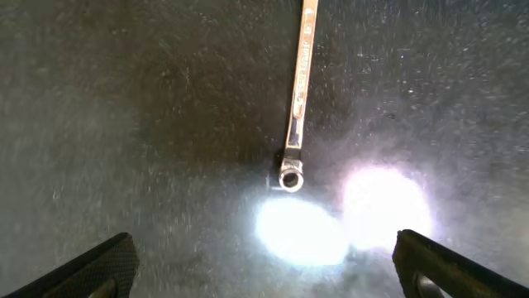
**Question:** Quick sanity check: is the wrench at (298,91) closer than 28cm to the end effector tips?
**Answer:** yes

